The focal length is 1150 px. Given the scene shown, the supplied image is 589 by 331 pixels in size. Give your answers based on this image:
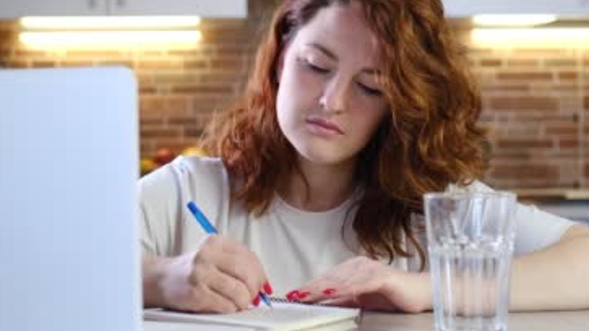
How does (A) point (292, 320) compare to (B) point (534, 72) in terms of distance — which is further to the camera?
(B) point (534, 72)

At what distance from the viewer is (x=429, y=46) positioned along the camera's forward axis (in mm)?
1792

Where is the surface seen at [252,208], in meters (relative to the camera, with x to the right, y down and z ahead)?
(-0.07, 0.07, 1.87)

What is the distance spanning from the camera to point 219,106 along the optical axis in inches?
167

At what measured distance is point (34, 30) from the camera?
413 centimetres

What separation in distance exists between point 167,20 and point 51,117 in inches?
122

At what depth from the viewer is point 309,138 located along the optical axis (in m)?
1.73

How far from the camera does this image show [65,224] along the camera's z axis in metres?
0.91

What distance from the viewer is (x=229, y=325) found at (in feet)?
3.91

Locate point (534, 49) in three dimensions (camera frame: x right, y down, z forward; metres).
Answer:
(0.90, -0.44, 4.38)

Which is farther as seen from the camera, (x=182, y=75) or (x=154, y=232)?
(x=182, y=75)

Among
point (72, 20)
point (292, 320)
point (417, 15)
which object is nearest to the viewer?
point (292, 320)

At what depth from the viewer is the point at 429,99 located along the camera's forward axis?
1.77m

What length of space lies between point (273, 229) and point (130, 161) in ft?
3.30

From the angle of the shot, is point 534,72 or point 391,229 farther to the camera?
point 534,72

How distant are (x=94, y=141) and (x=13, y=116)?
0.08 metres

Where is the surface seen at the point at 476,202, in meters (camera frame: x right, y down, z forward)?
(0.19, 0.04, 1.21)

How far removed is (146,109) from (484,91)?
4.14 ft

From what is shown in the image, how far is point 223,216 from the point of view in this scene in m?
1.89

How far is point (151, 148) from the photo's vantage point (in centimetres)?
422

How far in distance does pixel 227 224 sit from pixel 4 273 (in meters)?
0.97

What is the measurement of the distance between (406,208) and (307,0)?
0.37 meters

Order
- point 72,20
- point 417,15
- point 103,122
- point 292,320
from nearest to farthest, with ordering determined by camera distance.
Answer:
point 103,122
point 292,320
point 417,15
point 72,20
